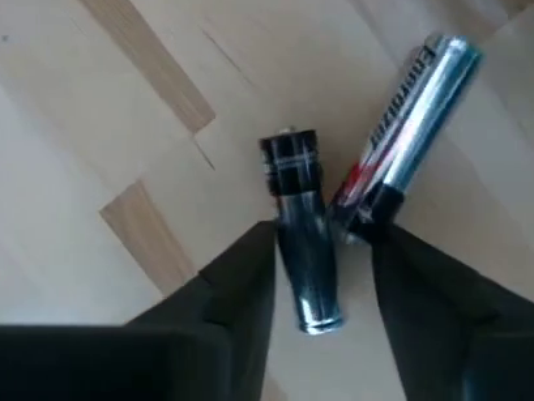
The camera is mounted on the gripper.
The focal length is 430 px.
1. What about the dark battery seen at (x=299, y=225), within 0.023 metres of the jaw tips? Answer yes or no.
Yes.
